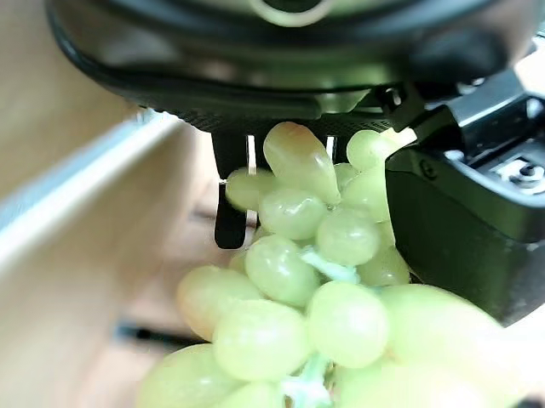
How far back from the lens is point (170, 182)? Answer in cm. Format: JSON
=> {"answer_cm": 14.3}
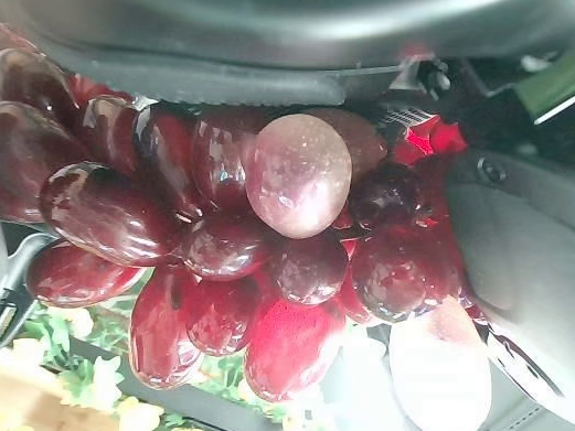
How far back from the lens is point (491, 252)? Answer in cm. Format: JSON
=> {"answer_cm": 6.7}
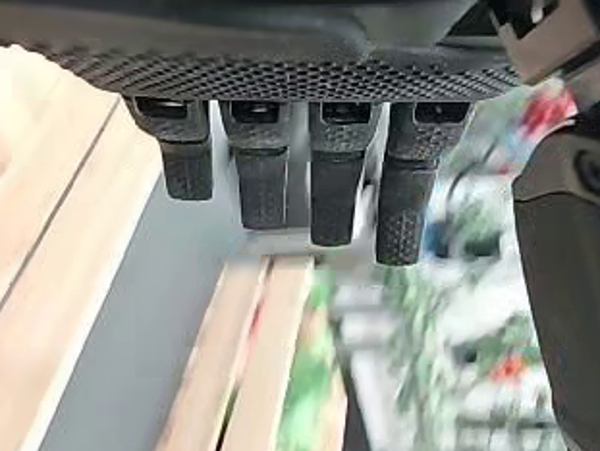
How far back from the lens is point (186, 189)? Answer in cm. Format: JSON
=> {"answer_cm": 15.6}
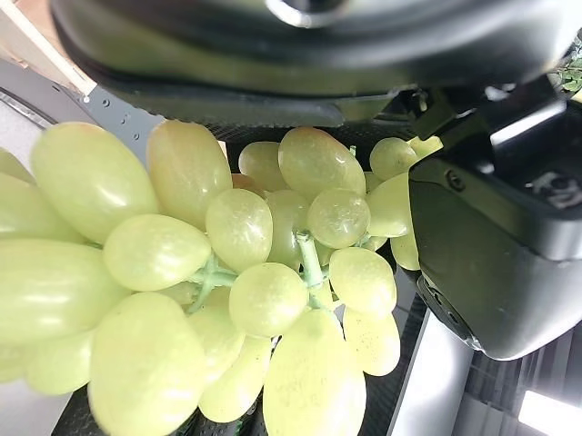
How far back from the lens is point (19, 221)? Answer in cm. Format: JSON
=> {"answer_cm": 6.3}
